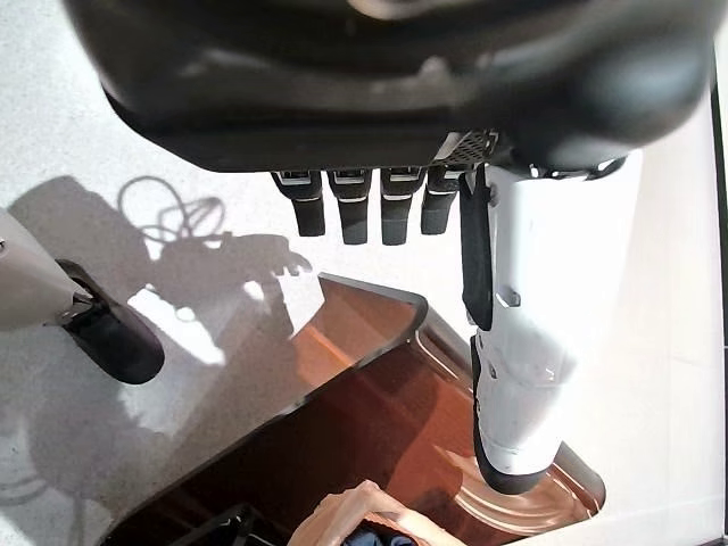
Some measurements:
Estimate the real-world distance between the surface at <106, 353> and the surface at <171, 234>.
162 millimeters
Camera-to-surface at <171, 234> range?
488 millimeters
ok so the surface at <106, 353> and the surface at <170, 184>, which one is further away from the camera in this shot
the surface at <170, 184>
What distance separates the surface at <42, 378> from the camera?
421 millimeters
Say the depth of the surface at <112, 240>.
458 millimeters
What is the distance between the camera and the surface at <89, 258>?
447 millimeters
